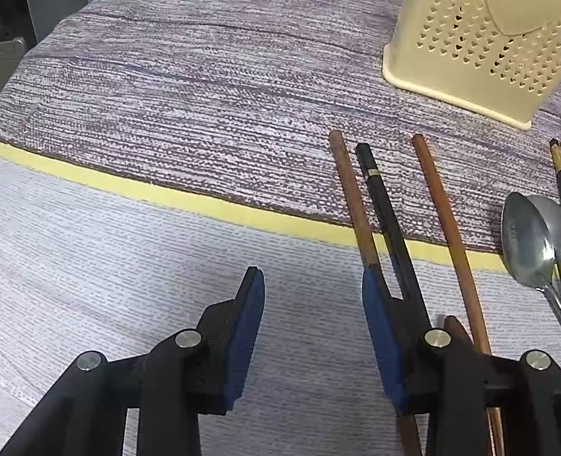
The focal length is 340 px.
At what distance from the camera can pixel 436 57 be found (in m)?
0.192

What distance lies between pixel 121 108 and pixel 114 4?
0.172m

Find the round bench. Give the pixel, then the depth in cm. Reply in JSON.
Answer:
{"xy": [145, 91], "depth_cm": 19.8}

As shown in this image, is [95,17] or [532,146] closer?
[532,146]

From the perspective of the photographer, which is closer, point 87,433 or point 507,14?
point 87,433

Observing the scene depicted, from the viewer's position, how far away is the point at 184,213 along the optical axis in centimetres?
15.8

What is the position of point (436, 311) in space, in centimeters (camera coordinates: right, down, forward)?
(7.0, 4.0, 14.2)

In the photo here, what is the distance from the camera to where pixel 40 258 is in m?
0.138

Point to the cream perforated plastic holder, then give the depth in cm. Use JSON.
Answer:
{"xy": [503, 19], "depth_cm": 14.8}

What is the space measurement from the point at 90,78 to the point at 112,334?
0.178 m

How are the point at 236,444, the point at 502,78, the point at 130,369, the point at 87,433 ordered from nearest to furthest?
the point at 87,433 < the point at 130,369 < the point at 236,444 < the point at 502,78

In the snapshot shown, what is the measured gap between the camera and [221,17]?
0.825 feet

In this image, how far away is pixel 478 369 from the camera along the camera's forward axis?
64 millimetres

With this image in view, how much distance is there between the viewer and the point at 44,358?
11.6 centimetres

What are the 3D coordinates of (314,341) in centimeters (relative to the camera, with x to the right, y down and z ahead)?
(1.3, 4.6, 13.4)

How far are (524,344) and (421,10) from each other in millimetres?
202

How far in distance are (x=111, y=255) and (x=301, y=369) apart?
0.316 feet

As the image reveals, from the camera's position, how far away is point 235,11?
260 millimetres

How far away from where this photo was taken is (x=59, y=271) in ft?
0.449
